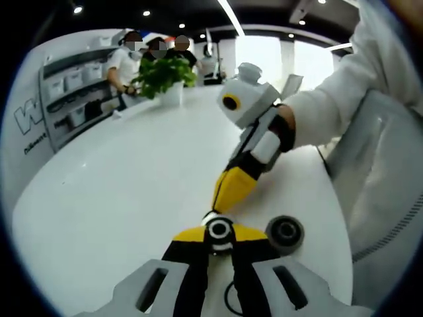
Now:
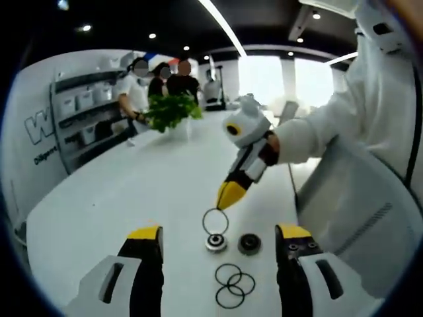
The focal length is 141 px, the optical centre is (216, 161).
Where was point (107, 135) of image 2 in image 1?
[97, 115]
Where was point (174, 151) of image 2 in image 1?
[163, 116]
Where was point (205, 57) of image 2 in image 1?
[202, 36]
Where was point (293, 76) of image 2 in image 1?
[292, 58]
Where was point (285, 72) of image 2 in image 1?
[284, 54]
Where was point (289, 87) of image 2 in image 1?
[288, 69]
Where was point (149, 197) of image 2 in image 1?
[124, 166]
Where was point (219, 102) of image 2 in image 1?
[215, 77]
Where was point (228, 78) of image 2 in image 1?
[225, 57]
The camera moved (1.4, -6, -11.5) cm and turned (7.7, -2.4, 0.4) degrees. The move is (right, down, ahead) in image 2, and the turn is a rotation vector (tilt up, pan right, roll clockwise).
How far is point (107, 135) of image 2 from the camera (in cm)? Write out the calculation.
Match in image 1: (97, 115)
Lens distortion: too large to triangulate
Depth by eye ≈ 171.8 cm
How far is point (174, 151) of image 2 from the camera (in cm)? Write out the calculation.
Match in image 1: (163, 116)
Lens distortion: too large to triangulate
Depth by eye ≈ 67.4 cm
